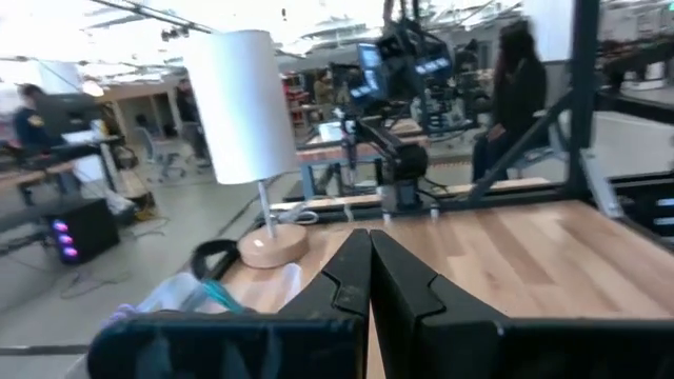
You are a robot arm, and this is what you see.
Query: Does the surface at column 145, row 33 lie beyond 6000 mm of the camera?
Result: no
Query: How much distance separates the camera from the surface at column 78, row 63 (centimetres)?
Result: 440.6 cm
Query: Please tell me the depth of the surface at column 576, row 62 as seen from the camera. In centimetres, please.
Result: 66.6 cm
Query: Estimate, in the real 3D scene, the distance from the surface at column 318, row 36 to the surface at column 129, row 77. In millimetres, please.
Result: 2776 mm
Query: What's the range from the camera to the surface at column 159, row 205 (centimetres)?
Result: 470.7 cm
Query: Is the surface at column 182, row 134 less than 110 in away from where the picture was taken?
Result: no
